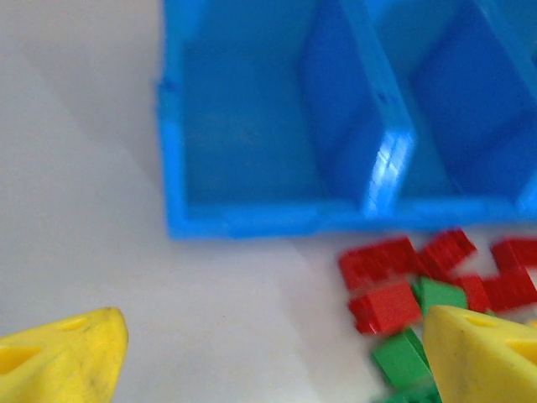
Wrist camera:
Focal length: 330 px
- Which direction, right or left, in the image should the small red lego at (x=513, y=252) be carried to place it onto the green lego at (x=399, y=356)?
= left
- If this photo were flipped vertically, which side of the green lego at (x=399, y=356) would the small red lego at (x=513, y=252) appear on, right or left?
= right
- After a vertical flip (top swapped with bottom), which half of the image would the green square brick at (x=431, y=293) be in, right or left?
= right
- If the robot must leave behind whichever item appears nearer the bottom of the photo, which of the green lego at (x=399, y=356) or the green square brick at (x=431, y=293) does it take?
= the green square brick
- Which way must the camera pan, left or right, for the green square brick at (x=431, y=293) to arrive at the middle of the frame?
= right
